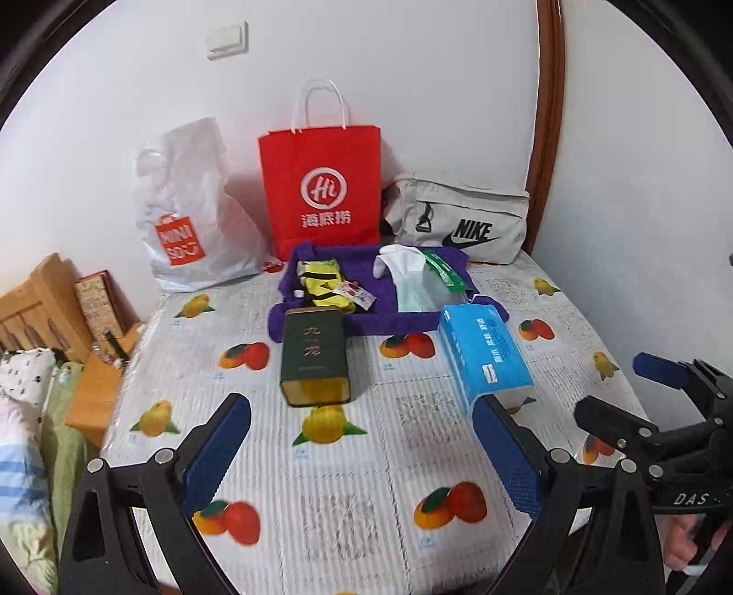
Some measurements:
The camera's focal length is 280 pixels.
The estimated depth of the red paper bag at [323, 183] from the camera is 48.8 cm.
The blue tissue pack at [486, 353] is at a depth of 33.3 cm.
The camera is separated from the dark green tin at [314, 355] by 32.4 cm.
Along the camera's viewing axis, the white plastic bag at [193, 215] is 38.6 cm out.
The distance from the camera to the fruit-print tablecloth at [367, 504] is 25.2 cm.
